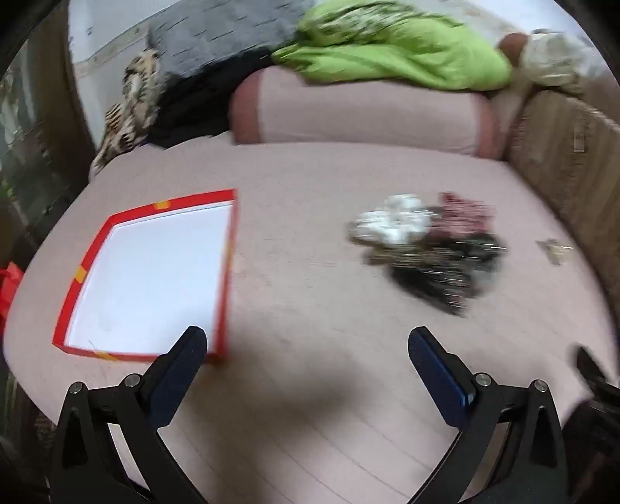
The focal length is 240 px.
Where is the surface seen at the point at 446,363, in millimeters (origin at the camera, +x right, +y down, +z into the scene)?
(51, 38, 71)

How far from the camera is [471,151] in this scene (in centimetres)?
53.5

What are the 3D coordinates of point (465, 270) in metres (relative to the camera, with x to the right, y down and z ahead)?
(0.176, 0.012, 0.224)

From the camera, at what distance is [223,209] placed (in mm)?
347

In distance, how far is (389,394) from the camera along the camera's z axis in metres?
0.17

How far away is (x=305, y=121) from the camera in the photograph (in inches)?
21.53

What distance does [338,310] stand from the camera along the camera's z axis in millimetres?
233

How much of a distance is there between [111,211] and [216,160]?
28.7 cm

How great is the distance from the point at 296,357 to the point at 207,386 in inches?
3.38

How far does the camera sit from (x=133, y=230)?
1.079 feet

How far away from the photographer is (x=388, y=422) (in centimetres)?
15.3

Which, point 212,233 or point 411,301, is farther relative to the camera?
point 212,233

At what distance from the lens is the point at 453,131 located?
1.669 ft

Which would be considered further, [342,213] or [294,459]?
[342,213]

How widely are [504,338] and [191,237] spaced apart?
419 millimetres

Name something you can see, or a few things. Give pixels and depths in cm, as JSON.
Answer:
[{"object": "pink quilted sofa seat", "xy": [310, 271], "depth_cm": 26.9}, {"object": "shallow red box", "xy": [227, 271], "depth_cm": 26.7}]

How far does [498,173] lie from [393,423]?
2.083 ft

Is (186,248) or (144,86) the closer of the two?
(186,248)
